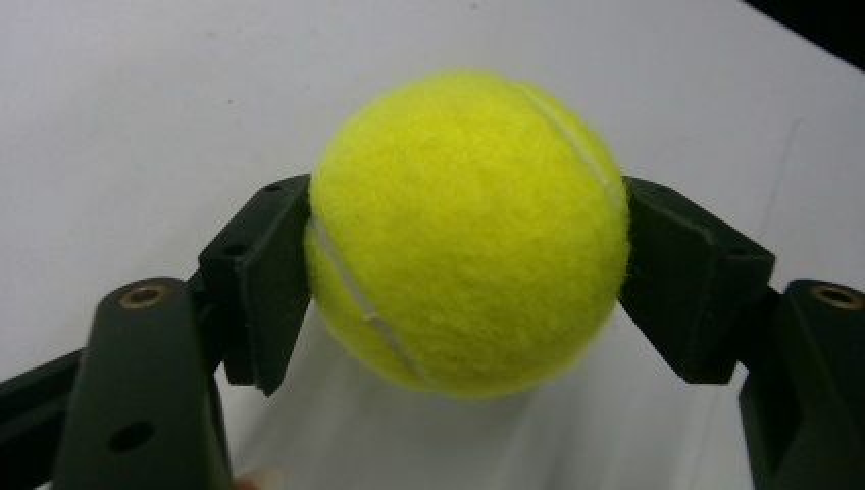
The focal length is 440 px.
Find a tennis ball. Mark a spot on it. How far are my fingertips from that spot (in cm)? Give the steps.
Where the fingertips would meet: at (451, 225), depth ≈ 10.8 cm
Tennis ball: at (466, 237), depth ≈ 7.9 cm
Ahead = object depth - fingertip depth = 7.9 - 10.8 = -2.9 cm
Right of the fingertips ≈ 0.1 cm
Down from the fingertips ≈ 0.3 cm
Total distance = √(ahead² + right² + down²) = √((-2.9)² + 0.1² + 0.3²) = 2.9 cm
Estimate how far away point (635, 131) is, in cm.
18.3
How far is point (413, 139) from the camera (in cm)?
8.5
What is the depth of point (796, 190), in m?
0.189
